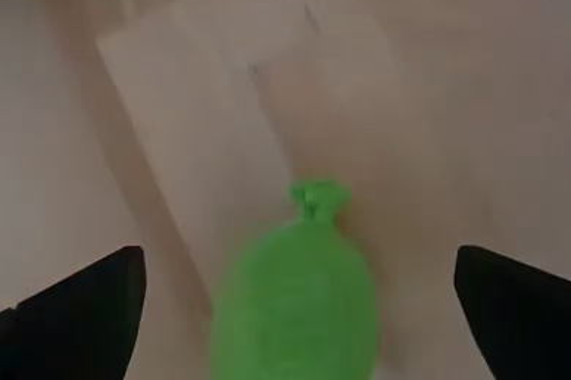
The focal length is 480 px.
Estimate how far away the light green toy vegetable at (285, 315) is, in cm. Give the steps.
Physical size ≈ 5.1 cm
Opposite edges: (214, 315), (377, 315)
Apparent size = 377 - 214 = 163 px
Distance = focal length · physical size / apparent size = 480 · 5.1 / 163 = 15.0 cm
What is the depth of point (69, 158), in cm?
18.0
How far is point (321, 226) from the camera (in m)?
0.155
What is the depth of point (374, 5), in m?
0.161
